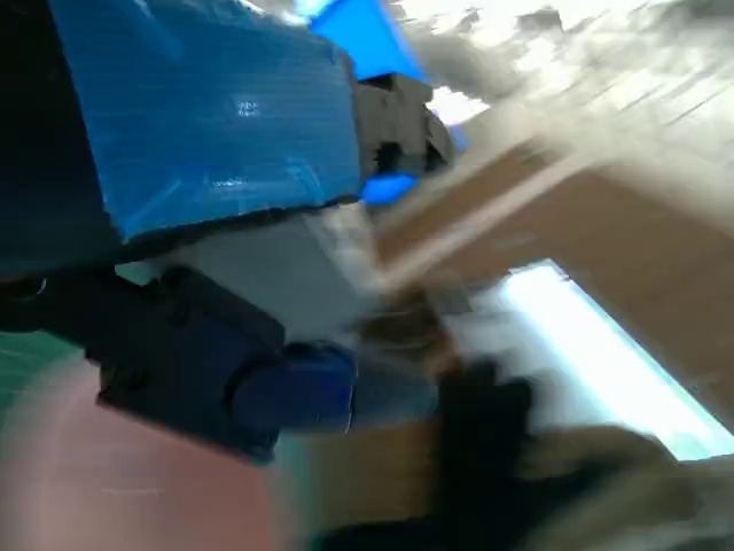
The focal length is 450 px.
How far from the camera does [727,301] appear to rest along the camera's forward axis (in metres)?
2.119

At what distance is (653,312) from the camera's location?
2302 mm

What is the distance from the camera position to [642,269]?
2480 millimetres

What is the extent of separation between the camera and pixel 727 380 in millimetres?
1924

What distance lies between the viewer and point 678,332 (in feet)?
7.115
